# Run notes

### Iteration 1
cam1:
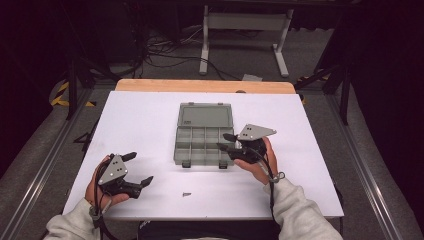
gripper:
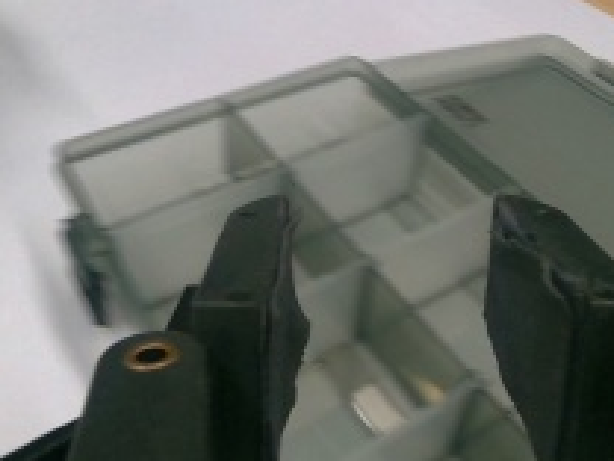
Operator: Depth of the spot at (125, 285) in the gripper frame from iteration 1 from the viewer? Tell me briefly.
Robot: About 18.5cm.
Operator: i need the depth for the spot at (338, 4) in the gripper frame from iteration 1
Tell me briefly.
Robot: Roughly 38.9cm from the viewpoint.

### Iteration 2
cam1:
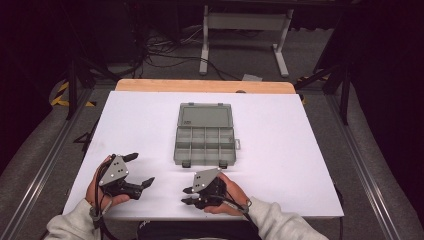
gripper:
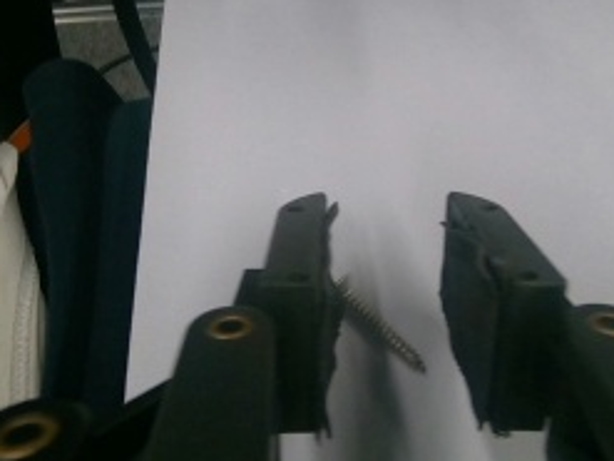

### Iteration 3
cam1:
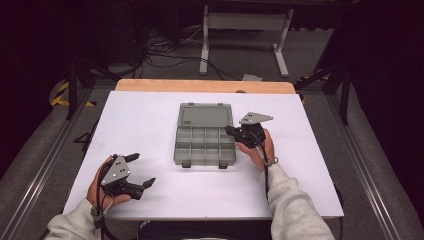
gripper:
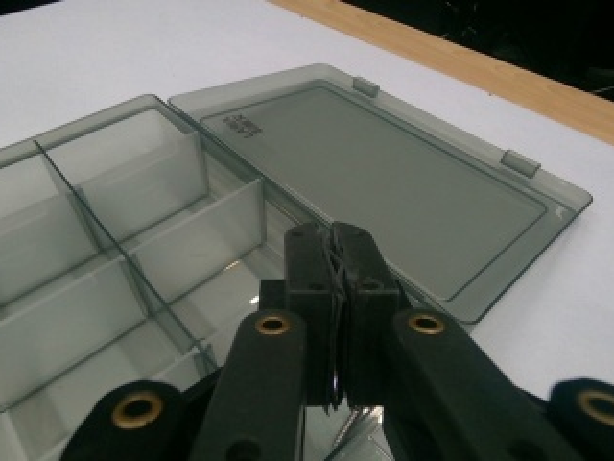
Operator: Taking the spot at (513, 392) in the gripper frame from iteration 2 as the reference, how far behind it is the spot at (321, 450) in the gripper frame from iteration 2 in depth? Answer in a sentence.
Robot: The gap is 3.2cm.
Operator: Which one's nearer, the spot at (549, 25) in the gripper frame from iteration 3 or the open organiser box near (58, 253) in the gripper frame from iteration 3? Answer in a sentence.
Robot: The open organiser box near (58, 253) in the gripper frame from iteration 3 is closest.
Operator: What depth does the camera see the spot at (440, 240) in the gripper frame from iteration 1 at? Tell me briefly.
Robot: About 21.1cm.
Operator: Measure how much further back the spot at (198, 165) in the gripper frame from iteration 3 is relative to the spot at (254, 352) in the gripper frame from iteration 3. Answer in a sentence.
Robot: The spot at (198, 165) in the gripper frame from iteration 3 is farther by 15.1cm.
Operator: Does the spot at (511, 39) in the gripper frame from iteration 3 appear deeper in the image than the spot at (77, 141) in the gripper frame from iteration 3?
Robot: Yes.
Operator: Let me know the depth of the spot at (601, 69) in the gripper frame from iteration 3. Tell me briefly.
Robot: Somewhere near 163.5cm.
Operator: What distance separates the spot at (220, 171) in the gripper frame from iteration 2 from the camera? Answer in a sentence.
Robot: It's 13.4cm away.
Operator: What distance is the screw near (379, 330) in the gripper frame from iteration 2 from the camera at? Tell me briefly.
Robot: About 11.2cm from the camera.
